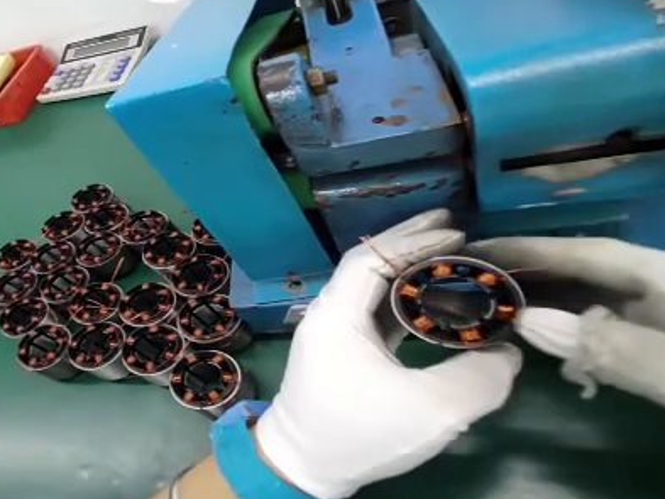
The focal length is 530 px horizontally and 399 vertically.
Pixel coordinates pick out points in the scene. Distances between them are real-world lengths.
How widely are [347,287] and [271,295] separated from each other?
112 mm

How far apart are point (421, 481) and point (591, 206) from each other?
0.251 metres

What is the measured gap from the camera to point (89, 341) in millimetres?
353

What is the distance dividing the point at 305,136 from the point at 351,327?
10.3 cm

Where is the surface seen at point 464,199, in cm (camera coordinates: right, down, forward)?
(5.7, -3.2, 27.5)

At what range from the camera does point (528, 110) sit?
0.218m

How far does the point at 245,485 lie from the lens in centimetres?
22.7

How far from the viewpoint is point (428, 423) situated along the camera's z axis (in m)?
0.213

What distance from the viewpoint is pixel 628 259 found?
9.03 inches

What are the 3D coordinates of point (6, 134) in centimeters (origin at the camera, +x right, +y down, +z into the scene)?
(-48.4, -22.9, 69.2)

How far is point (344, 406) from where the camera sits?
222 mm

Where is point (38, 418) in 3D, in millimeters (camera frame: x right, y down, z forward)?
(-210, 165, 361)

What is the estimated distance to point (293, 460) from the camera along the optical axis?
226 mm

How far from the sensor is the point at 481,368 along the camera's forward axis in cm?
22.2

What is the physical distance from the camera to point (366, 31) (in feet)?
0.917
